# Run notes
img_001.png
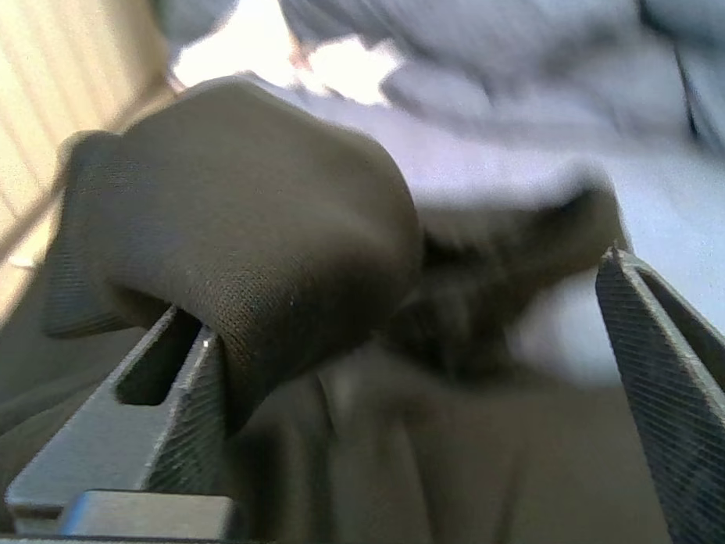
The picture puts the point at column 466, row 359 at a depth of 15.7 inches.
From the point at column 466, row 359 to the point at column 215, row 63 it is 29.8 inches.
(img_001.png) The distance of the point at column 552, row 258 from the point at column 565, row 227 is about 1.0 inches.
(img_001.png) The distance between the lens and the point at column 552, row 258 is 14.7 inches.
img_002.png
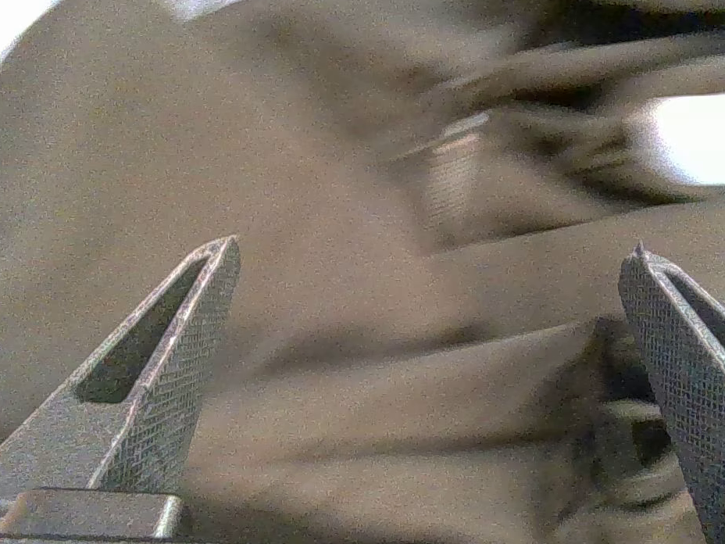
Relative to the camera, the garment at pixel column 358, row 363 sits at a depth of 11.1 inches.
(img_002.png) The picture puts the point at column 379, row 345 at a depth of 11.2 inches.
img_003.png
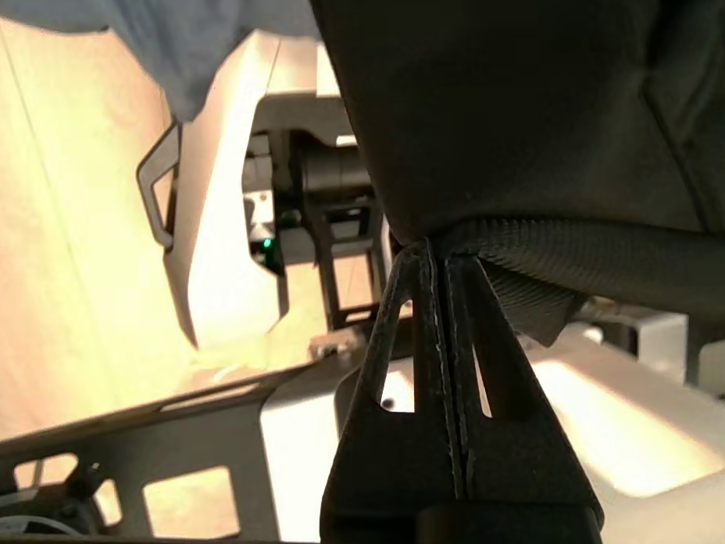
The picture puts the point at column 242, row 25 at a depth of 11.9 inches.
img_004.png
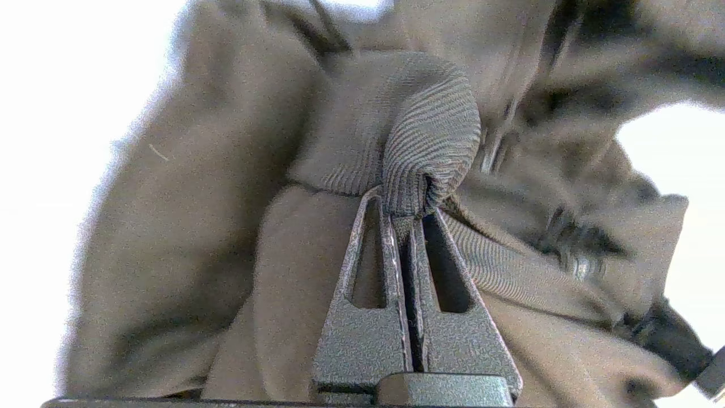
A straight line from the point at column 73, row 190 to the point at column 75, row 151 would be 0.8 inches long.
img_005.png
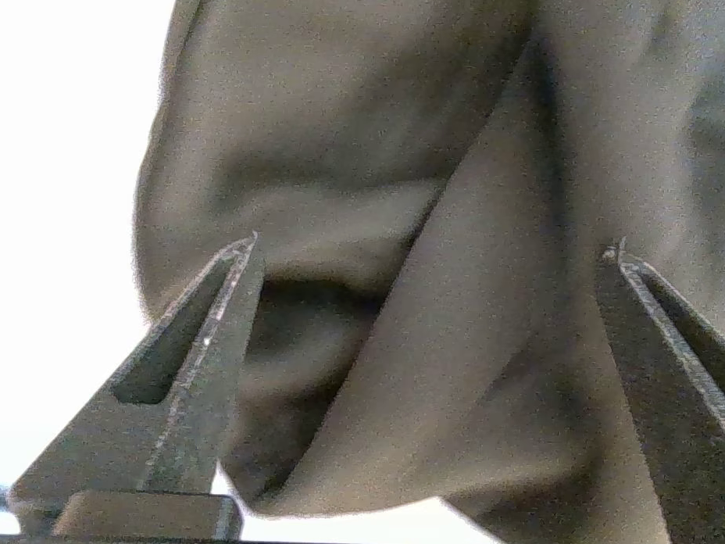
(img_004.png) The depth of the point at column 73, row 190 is 7.3 inches.
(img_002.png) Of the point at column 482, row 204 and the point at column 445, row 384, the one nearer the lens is the point at column 445, row 384.
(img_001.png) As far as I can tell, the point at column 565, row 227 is 14.5 inches from the camera.
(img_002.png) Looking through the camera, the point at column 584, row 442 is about 10.5 inches away.
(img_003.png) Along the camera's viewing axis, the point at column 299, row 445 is 13.9 inches out.
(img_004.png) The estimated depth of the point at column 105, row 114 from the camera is 7.3 inches.
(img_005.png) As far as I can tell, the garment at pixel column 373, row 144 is 7.3 inches from the camera.
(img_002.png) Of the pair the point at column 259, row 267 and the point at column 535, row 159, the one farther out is the point at column 535, row 159.
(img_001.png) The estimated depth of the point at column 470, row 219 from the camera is 16.7 inches.
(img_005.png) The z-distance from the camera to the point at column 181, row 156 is 6.7 inches.
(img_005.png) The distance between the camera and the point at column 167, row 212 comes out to 6.9 inches.
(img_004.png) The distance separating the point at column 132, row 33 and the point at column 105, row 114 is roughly 1.7 inches.
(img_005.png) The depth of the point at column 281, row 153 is 7.0 inches.
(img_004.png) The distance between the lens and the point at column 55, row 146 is 7.0 inches.
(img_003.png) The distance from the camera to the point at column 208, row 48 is 12.0 inches.
